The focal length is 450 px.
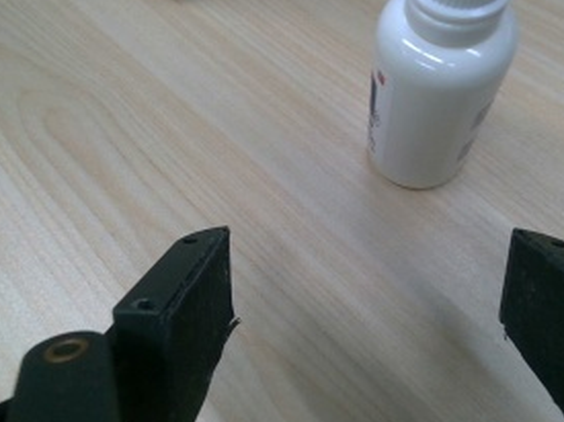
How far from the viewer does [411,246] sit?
128 mm

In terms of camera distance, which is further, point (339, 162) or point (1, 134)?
point (1, 134)

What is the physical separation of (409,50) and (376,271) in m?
0.061

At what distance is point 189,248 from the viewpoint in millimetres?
85

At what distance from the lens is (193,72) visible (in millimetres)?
162

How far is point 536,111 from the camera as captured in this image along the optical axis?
0.460 feet

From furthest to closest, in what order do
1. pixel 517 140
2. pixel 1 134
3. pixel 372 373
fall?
pixel 1 134, pixel 517 140, pixel 372 373

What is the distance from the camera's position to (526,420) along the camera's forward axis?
106 millimetres

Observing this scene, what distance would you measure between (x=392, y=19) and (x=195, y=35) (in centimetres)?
9.5

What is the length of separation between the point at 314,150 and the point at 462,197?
0.159 feet

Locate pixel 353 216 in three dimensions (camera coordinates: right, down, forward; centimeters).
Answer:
(2.2, 0.2, 13.4)

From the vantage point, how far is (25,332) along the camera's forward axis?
13.2 centimetres

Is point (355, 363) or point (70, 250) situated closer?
point (355, 363)

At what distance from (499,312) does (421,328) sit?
0.022 m

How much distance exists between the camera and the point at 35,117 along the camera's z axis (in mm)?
163

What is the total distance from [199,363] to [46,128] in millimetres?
119

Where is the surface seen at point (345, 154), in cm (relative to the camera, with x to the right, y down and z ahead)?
(2.1, -1.8, 14.2)

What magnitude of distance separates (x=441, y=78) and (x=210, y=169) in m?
0.079

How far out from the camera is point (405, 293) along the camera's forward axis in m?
0.122

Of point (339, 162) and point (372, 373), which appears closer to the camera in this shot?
point (372, 373)

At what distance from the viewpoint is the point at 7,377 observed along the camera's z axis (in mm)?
128

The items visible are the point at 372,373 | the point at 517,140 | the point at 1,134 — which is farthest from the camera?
the point at 1,134

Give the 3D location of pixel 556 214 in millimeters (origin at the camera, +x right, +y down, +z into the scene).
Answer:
(82, 1, 126)
